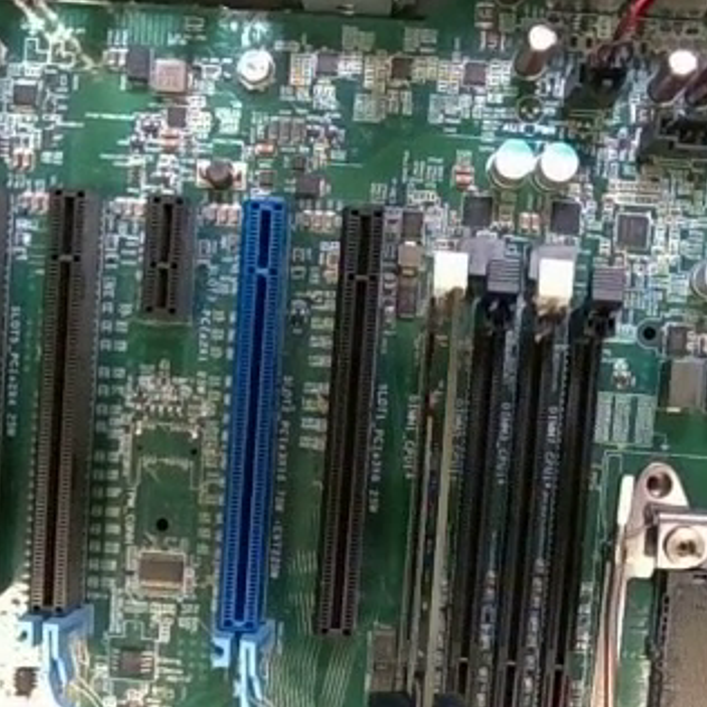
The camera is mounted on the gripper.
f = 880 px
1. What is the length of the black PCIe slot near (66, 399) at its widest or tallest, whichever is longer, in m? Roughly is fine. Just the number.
0.09
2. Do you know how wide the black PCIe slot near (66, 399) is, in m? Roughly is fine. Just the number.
0.01
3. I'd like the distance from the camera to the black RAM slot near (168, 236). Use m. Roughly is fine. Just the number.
0.18
